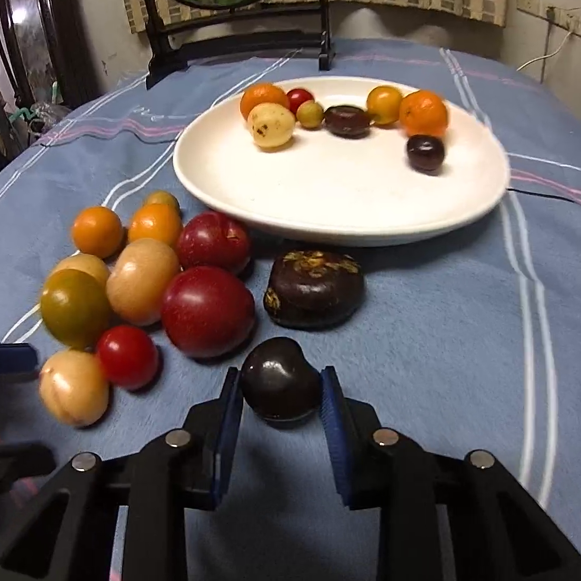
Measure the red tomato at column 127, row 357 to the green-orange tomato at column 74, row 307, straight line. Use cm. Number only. 3.5
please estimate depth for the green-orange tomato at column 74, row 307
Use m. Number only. 0.126
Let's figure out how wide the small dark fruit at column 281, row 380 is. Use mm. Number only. 28
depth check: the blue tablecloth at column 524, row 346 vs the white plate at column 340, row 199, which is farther white plate
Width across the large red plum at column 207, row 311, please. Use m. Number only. 0.040
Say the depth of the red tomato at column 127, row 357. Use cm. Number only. 13.0
